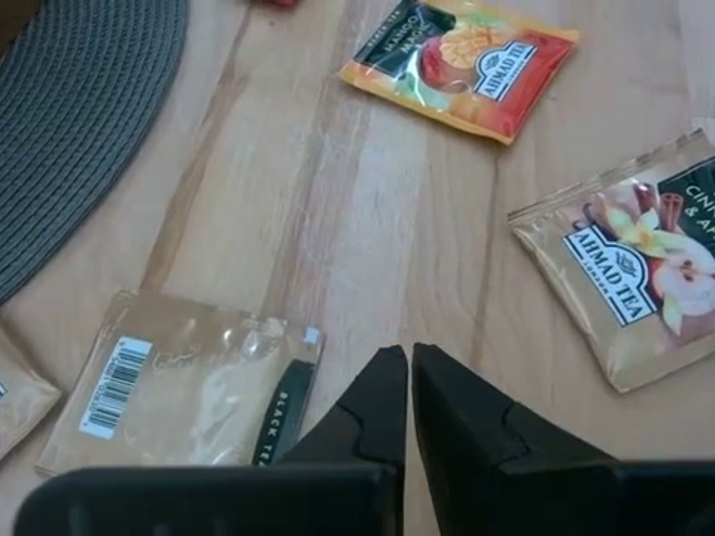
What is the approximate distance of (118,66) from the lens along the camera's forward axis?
0.221 metres

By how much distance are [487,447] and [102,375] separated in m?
0.138

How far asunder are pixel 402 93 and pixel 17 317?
0.542 feet

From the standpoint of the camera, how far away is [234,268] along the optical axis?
16.9 cm

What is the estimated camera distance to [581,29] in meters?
0.197

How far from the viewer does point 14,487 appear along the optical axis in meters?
0.145

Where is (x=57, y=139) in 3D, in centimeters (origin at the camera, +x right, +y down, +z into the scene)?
(-12.8, -5.5, 20.5)

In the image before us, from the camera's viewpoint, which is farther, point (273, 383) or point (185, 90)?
point (185, 90)

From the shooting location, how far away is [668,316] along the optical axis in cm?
13.8

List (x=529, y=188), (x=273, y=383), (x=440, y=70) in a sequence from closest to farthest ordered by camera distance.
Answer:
(x=273, y=383)
(x=529, y=188)
(x=440, y=70)

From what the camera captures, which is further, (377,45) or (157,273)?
(377,45)

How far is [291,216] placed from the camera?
0.574ft

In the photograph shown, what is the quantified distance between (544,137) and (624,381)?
90 mm

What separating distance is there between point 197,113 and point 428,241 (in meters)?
0.114

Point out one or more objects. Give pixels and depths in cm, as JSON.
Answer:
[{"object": "pale packet", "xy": [675, 258], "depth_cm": 14.4}]

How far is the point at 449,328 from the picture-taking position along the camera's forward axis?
15.0cm

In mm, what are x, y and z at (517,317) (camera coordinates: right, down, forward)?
(49, 15, 149)

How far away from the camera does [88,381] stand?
15.6 cm
